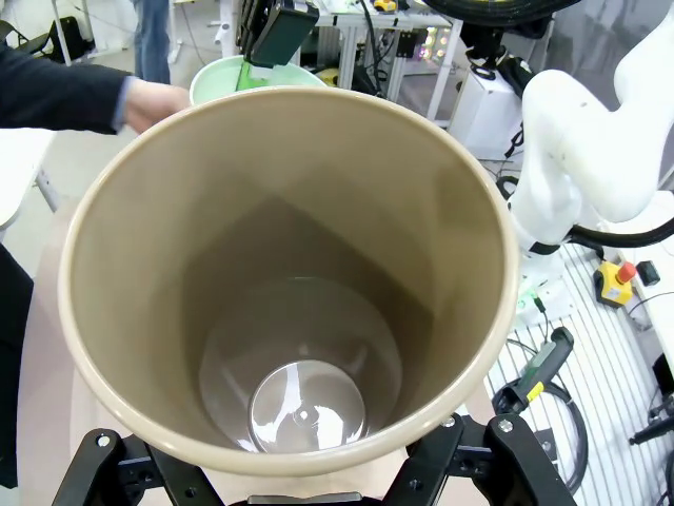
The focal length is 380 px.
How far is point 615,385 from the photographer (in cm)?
58.7

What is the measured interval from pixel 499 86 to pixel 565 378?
167.4 centimetres

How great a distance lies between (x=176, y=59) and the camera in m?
2.564

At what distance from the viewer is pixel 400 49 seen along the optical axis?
1.755 m

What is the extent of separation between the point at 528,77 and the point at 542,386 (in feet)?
6.001

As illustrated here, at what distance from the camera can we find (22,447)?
0.324m

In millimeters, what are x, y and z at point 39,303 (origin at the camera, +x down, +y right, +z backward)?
(60, -419, -440)

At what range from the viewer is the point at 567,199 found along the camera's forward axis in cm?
48.4

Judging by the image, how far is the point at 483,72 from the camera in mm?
1816

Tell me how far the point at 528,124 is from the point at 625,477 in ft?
2.175

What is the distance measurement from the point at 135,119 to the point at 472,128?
1900 mm

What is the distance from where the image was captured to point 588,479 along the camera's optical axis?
482 millimetres

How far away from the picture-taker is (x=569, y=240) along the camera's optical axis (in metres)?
0.545

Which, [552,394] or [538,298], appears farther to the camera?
[538,298]

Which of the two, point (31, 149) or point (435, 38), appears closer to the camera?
point (31, 149)

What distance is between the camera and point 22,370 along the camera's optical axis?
1.249ft

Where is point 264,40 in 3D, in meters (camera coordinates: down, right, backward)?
(-0.150, -0.044, -0.227)

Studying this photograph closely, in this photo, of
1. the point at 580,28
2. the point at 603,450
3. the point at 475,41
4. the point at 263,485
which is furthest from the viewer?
the point at 580,28

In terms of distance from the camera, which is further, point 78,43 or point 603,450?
point 78,43

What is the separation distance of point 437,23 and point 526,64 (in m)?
0.579

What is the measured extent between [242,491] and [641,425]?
75.5cm

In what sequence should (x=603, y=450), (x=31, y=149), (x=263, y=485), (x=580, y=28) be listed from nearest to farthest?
(x=263, y=485), (x=603, y=450), (x=31, y=149), (x=580, y=28)

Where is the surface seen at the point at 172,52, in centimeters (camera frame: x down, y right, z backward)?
(-168.8, -126.7, -258.7)
